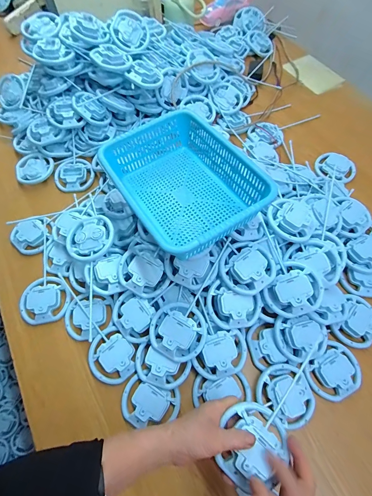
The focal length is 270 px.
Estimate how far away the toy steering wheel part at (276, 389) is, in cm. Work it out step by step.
Edges: (262, 372), (311, 417)
Actual size ≈ 12.0 cm
Apparent size = √((311 - 262)² + (417 - 372)²) = 67 px
Depth = focal length × actual size / apparent size = 270 × 12.0 / 67 = 48.4 cm
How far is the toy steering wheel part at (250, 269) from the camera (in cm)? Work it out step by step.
Edges: (218, 269), (276, 269)
Actual size ≈ 10.8 cm
Apparent size = 276 - 218 = 58 px
Depth = focal length × actual size / apparent size = 270 × 10.8 / 58 = 50.3 cm
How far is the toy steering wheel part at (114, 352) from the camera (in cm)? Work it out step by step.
Edges: (111, 326), (111, 385)
Actual size ≈ 11.5 cm
Apparent size = 385 - 326 = 59 px
Depth = focal length × actual size / apparent size = 270 × 11.5 / 59 = 52.6 cm
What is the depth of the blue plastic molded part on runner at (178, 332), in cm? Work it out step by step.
Edges: (178, 302), (179, 362)
Actual size ≈ 11.0 cm
Apparent size = √((179 - 178)² + (362 - 302)²) = 60 px
Depth = focal length × actual size / apparent size = 270 × 11.0 / 60 = 49.5 cm
